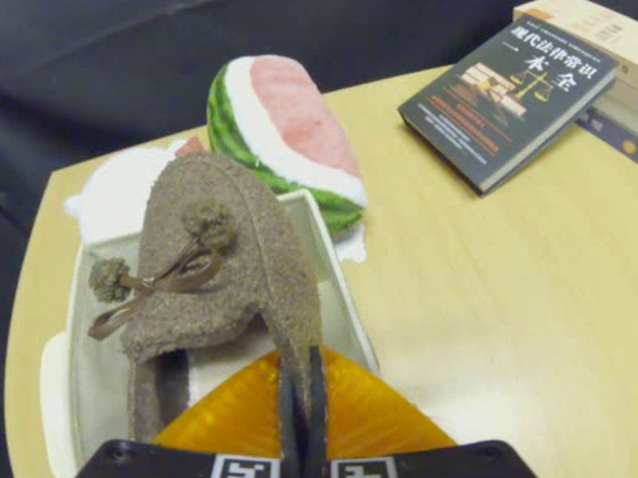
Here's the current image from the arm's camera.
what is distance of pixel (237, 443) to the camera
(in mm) 89 millimetres
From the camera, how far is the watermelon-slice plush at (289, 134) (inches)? 15.3 inches
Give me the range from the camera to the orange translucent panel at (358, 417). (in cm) 10.4 centimetres
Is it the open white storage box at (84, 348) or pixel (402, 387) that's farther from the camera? pixel (402, 387)
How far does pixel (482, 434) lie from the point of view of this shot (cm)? 28.5 centimetres
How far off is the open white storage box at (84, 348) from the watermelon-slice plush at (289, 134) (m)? 0.293 metres
